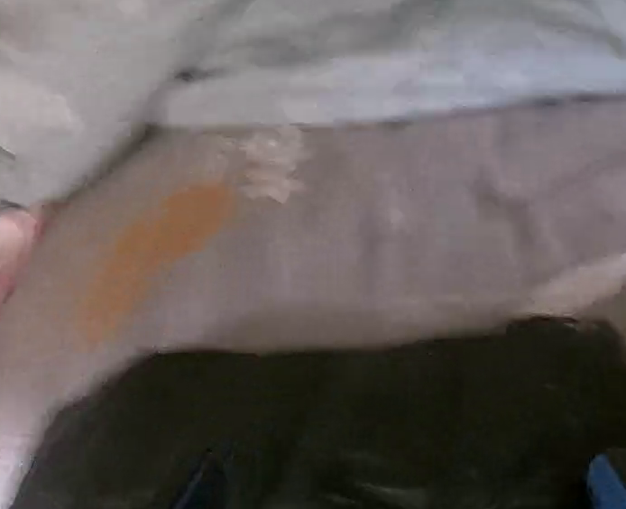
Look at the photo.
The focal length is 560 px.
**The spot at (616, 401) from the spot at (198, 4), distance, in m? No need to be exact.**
0.34

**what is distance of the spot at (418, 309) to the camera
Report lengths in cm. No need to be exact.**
21

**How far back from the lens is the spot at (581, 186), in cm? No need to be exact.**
20

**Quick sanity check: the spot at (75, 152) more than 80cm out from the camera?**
No

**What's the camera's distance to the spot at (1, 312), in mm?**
451

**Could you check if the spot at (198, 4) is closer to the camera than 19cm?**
No

